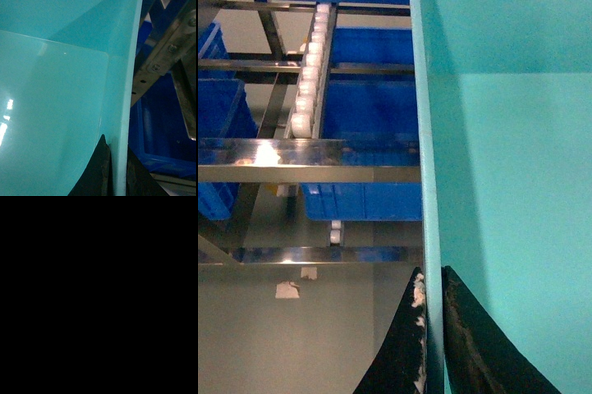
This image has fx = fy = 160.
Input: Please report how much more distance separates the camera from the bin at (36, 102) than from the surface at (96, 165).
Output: roughly 10.9 cm
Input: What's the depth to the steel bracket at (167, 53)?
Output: roughly 28.4 cm
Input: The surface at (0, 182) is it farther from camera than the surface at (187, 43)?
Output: nope
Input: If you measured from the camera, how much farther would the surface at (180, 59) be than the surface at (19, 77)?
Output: roughly 10.6 cm
